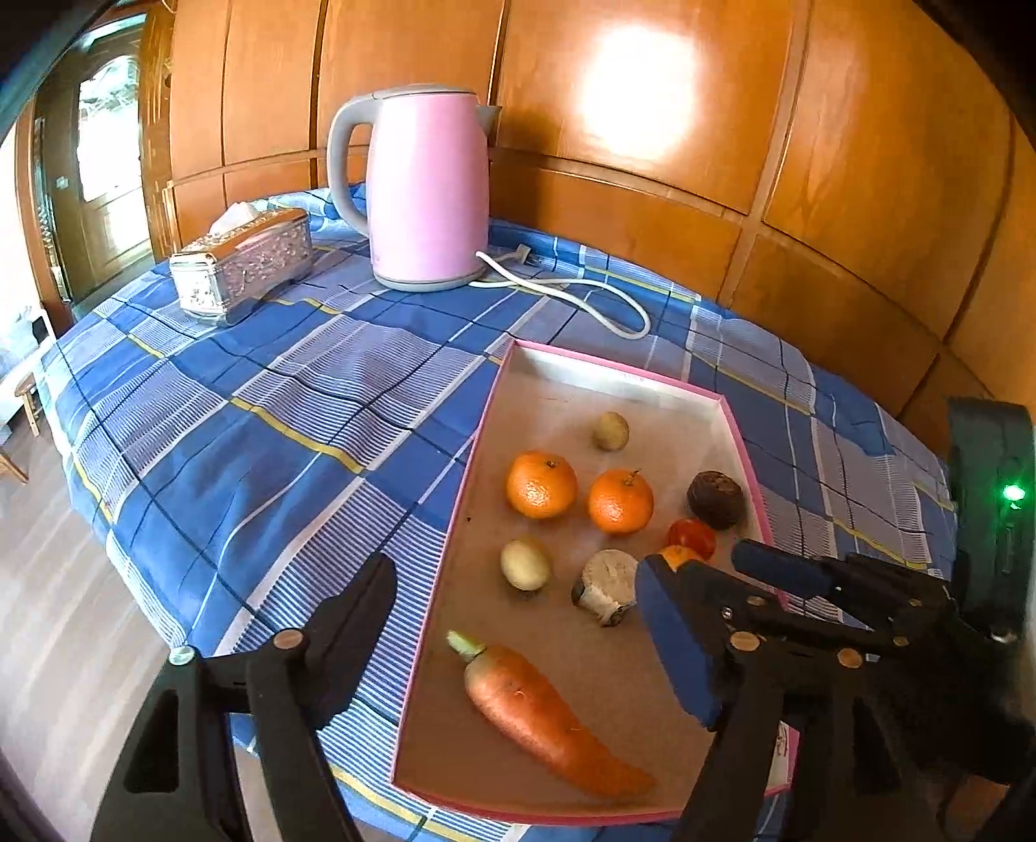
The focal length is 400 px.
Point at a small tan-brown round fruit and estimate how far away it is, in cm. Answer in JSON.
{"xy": [609, 431], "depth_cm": 26.6}
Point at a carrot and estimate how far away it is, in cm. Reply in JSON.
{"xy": [512, 694], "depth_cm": 13.2}
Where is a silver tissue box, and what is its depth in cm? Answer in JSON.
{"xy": [225, 273], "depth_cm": 31.9}
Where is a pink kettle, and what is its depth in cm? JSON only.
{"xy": [426, 223], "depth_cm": 37.0}
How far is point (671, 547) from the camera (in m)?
0.199
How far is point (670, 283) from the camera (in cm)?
49.2
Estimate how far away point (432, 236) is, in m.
0.382
